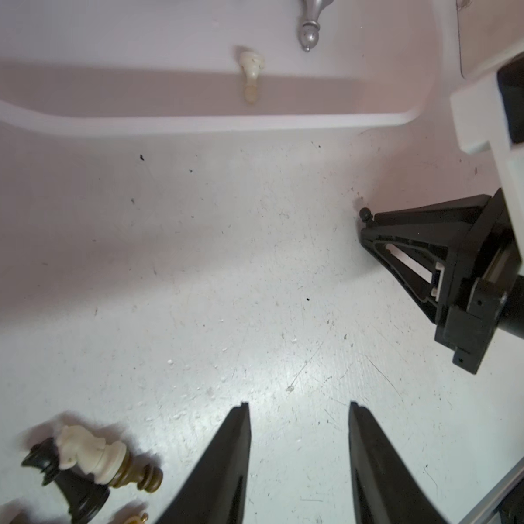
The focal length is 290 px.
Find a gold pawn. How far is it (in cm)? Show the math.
Position in the image: (143, 474)
Endpoints: (119, 468), (157, 489)
Span in pixels = √((157 − 119)² + (489 − 468)²) = 43 px
Actual span ≈ 2.4 cm
Depth = focal length × actual span ÷ span in pixels = 290 × 2.4 ÷ 43 = 16.2 cm
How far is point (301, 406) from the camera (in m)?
0.211
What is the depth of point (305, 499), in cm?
21.3
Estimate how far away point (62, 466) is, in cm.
13.7
